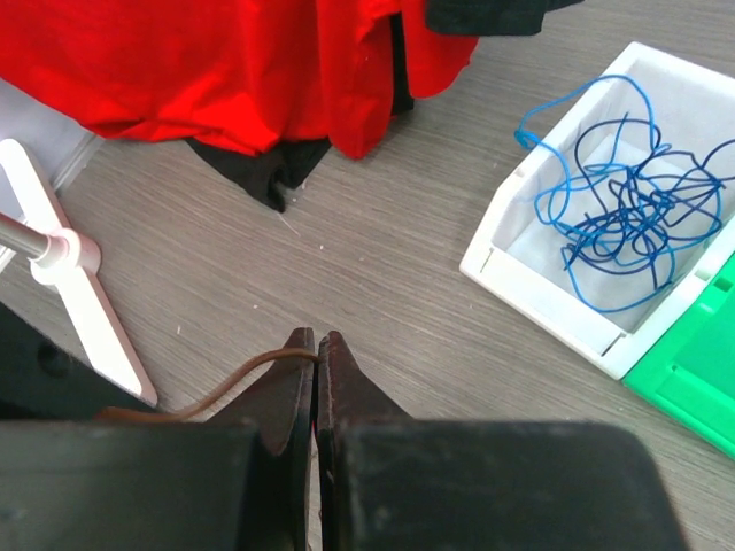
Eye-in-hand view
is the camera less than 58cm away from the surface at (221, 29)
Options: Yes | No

Yes

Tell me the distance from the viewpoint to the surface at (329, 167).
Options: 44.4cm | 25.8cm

44.4cm

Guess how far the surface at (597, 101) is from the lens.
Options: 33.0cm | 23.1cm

33.0cm

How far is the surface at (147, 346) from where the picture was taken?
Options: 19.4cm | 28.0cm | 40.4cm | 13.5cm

40.4cm

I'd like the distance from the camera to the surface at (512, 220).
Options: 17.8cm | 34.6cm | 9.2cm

34.6cm

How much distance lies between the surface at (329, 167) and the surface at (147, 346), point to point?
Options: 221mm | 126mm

221mm

